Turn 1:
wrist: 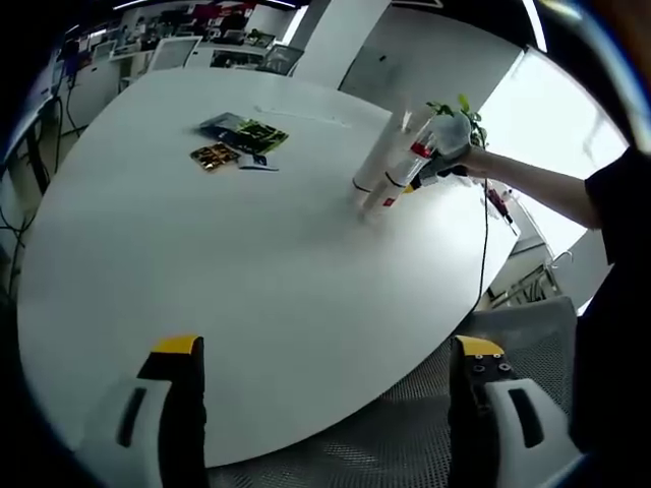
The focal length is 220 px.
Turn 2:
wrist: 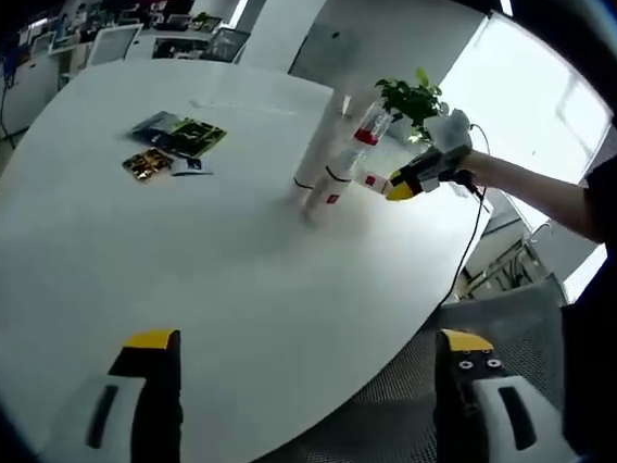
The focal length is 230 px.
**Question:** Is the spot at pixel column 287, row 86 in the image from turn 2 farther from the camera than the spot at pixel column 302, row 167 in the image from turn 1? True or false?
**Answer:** True.

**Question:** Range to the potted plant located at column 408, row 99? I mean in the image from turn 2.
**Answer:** About 82.0 centimetres.

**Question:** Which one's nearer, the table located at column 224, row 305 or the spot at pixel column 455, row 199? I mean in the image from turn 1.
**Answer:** The table located at column 224, row 305.

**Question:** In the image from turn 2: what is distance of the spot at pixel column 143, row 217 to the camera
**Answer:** About 20.7 centimetres.

